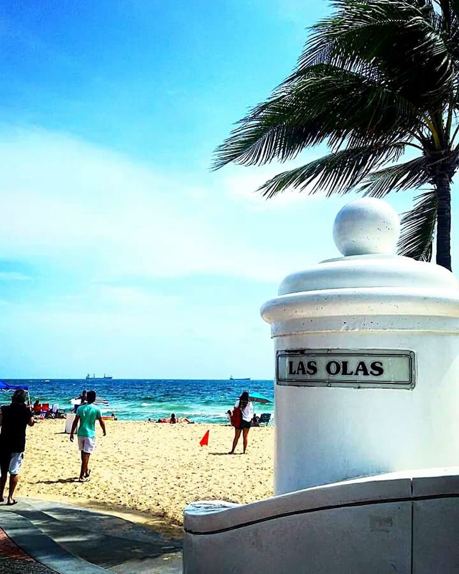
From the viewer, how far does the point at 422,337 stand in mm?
2498

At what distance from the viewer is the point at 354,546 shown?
7.37 feet

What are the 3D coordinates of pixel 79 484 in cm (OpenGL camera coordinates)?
(-286, -376, -1134)

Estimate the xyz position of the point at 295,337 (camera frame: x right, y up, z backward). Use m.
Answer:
(0.30, -0.23, -2.71)

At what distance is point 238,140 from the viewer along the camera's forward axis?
7430 millimetres

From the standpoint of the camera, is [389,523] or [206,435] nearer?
[389,523]

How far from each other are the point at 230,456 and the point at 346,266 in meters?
13.7

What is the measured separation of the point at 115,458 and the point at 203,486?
484cm

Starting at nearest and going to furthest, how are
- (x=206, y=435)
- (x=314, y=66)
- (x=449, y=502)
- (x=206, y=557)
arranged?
(x=449, y=502) → (x=206, y=557) → (x=314, y=66) → (x=206, y=435)

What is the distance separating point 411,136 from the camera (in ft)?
26.2

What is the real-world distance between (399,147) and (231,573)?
7.47 metres

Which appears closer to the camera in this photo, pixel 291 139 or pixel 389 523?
pixel 389 523

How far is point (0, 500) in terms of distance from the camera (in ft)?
28.5

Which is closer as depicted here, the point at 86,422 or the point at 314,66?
the point at 314,66

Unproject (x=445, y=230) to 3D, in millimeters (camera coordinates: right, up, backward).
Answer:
(2736, 713, -7523)

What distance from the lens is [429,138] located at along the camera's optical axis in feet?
26.2

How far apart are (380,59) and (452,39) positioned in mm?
833

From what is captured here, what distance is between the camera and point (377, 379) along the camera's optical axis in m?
2.47

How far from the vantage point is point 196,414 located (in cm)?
4953

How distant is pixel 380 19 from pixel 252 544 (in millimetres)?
6015

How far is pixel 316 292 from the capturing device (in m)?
2.59

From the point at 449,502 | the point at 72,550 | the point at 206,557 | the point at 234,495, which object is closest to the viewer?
the point at 449,502

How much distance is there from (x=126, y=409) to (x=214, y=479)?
44.7 m
